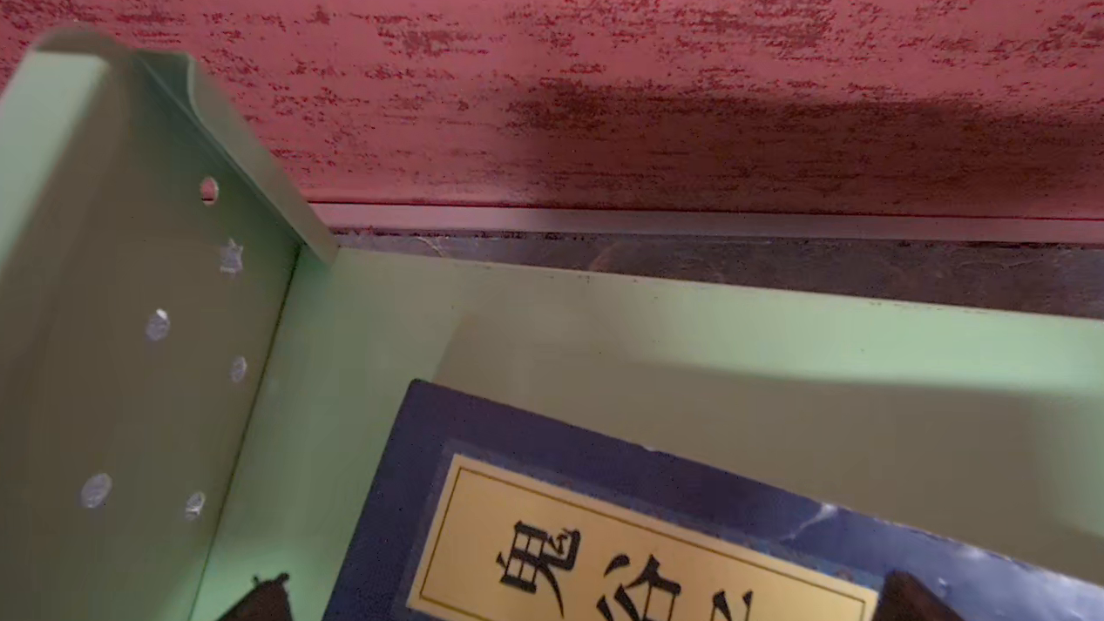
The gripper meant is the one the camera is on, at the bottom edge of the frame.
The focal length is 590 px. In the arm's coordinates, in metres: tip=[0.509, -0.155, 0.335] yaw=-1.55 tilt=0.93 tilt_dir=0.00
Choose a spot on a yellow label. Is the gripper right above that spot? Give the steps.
Yellow label: at (621, 595)
Where the gripper would land: (582, 602)
Gap right in the picture ≈ 0.007 m
Gap up in the picture ≈ 0.001 m
Picture right, in the arm's axes = (cos(yaw), sin(yaw)) = (cos(-1.55), sin(-1.55)) = (0.021, -1.000)
Picture up, in the arm's axes = (-sin(yaw), cos(yaw)) = (1.000, 0.021)
Move = gap right × picture right + gap up × picture up = 0.007 × (0.021, -1.000) + 0.001 × (1.000, 0.021) = (0.001, -0.007) m
New position = tip + move = (0.509, -0.155) + (0.001, -0.007) = (0.510, -0.162) m
Length of the move = √(0.001² + (-0.007)²) = 0.007 m
Lined up (within 0.02 m)? 0.007 < 0.02, so yes
